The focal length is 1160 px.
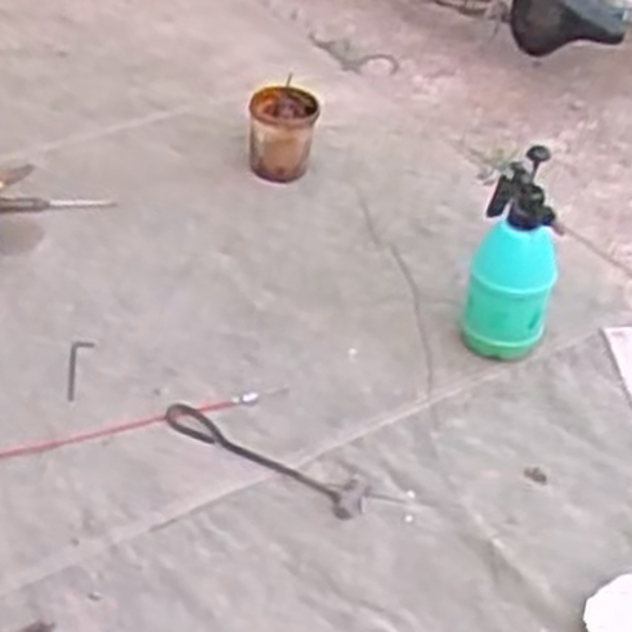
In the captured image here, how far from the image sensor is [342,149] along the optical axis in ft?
6.621

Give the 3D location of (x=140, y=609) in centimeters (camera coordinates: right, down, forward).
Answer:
(-20.9, 35.1, 135.6)

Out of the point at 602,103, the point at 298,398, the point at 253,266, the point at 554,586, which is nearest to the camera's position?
the point at 554,586

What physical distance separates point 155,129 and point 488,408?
84.8 cm

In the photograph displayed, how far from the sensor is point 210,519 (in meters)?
1.452

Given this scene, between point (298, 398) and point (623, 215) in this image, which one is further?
point (623, 215)

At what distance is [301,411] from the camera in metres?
1.626

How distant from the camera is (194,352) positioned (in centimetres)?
167.3

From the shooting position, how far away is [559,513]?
1499 millimetres

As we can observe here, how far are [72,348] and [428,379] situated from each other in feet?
1.678

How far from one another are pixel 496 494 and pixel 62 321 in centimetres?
66.8

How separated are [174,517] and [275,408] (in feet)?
0.816

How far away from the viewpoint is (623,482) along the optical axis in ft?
5.076

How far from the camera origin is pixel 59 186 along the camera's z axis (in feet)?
6.368

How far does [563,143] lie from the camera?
206.6 centimetres

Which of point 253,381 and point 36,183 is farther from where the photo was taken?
point 36,183

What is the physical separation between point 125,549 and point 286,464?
0.250 metres

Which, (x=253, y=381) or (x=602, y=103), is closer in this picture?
(x=253, y=381)

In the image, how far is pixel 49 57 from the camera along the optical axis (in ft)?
7.406

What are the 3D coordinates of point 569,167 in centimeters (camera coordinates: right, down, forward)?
(43.4, -25.2, 208.2)

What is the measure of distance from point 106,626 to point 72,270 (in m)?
0.639

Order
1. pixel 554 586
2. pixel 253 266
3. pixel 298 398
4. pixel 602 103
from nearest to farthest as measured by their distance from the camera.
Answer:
pixel 554 586 < pixel 298 398 < pixel 253 266 < pixel 602 103

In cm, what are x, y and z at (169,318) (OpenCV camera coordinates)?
(-21.9, 0.3, 173.1)
